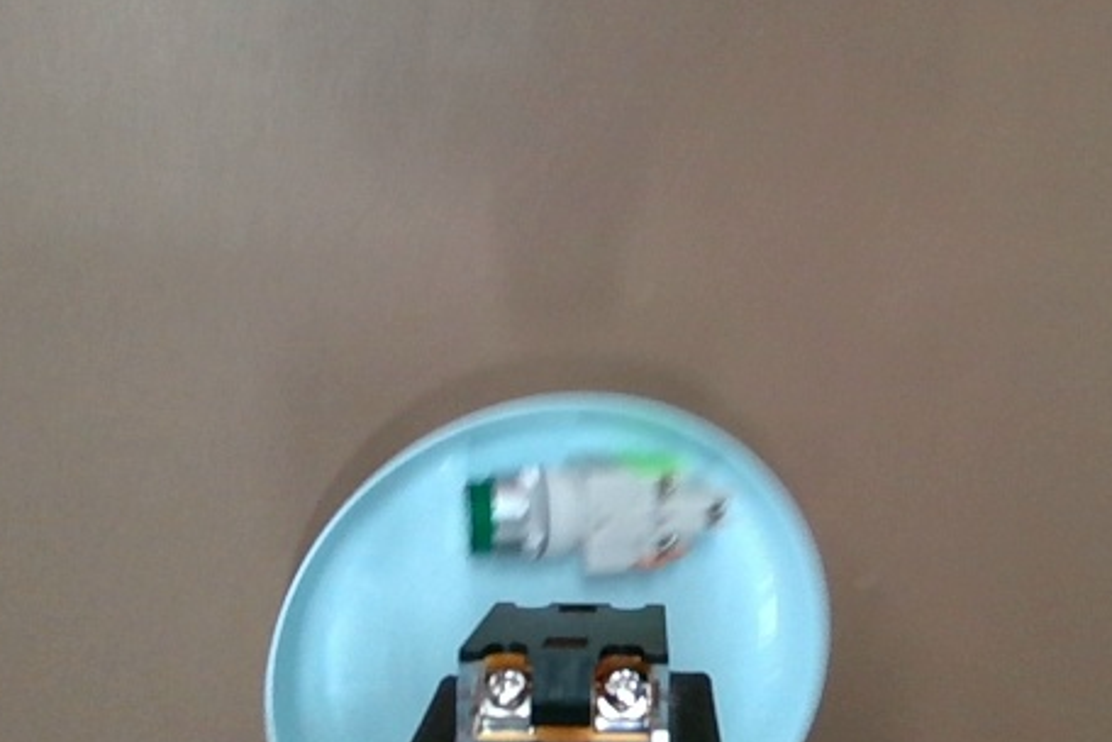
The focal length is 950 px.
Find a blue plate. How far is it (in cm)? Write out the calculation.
Position in the image: (359, 604)
Opposite edges: (276, 621), (820, 566)
Apparent size = √((820 − 276)² + (621 − 566)²) = 547 px
Physical size ≈ 17.8 cm
Depth = focal length × physical size ÷ apparent size = 950 × 17.8 ÷ 547 = 30.9 cm
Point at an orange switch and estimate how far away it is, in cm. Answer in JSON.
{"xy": [564, 740], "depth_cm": 13.1}
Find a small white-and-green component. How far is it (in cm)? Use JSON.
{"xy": [591, 511], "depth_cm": 28.4}
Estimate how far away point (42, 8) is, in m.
0.254
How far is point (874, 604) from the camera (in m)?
0.358
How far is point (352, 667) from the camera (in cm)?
30.2
